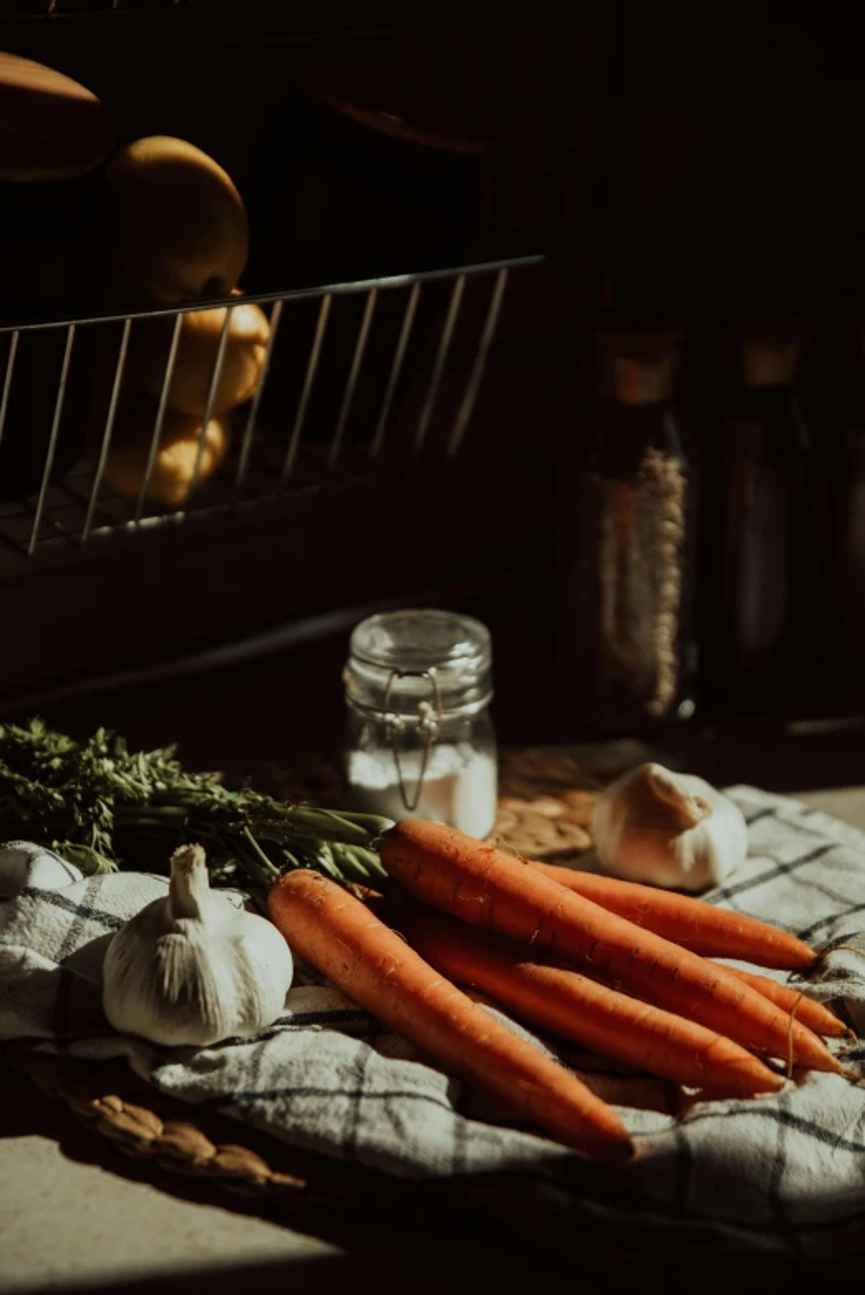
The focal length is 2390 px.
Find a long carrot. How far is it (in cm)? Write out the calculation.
Position in the image: (589, 938)
Edges: (386, 835), (837, 1063)
Span in pixels = √((837 - 386)² + (1063 - 835)²) = 505 px
Physical span ≈ 19.3 cm
Distance from the camera = focal length · physical span / span in pixels = 2390 · 19.3 / 505 = 91.3 cm
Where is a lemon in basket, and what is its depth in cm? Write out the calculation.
Position in the image: (176, 221)
Edges: (143, 139), (209, 297)
Span in pixels = √((209 - 143)² + (297 - 139)²) = 171 px
Physical span ≈ 6.6 cm
Distance from the camera = focal length · physical span / span in pixels = 2390 · 6.6 / 171 = 92.2 cm
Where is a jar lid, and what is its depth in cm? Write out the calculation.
Position in the image: (420, 661)
Edges: (347, 664), (489, 659)
Span in pixels = √((489 - 347)² + (664 - 659)²) = 142 px
Physical span ≈ 5.9 cm
Distance from the camera = focal length · physical span / span in pixels = 2390 · 5.9 / 142 = 99.3 cm
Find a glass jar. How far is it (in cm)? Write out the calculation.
Position in the image: (627, 543)
Edges: (623, 732), (633, 335)
Span in pixels = √((633 - 623)² + (732 - 335)²) = 397 px
Physical span ≈ 18.0 cm
Distance from the camera = focal length · physical span / span in pixels = 2390 · 18.0 / 397 = 108.4 cm
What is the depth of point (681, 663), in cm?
111.0
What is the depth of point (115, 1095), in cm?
84.0
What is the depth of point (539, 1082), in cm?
83.4
